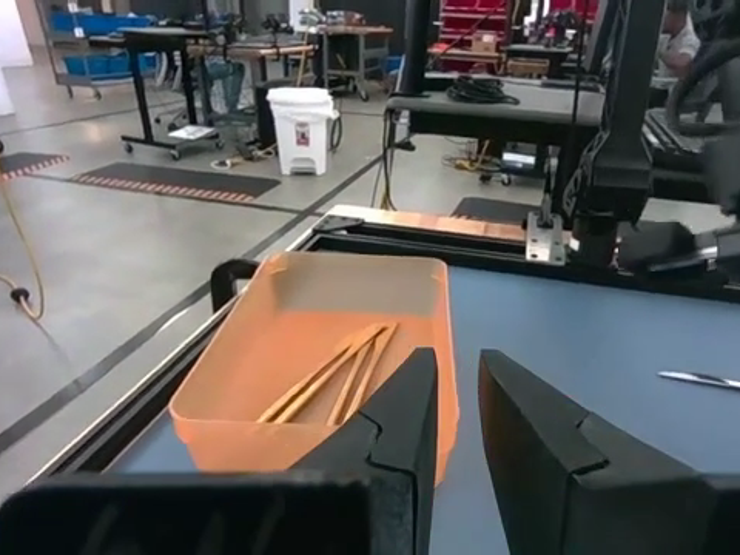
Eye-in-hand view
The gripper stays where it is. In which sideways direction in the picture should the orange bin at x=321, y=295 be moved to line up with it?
right
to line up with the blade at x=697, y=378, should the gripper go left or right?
right
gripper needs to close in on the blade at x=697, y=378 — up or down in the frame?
down
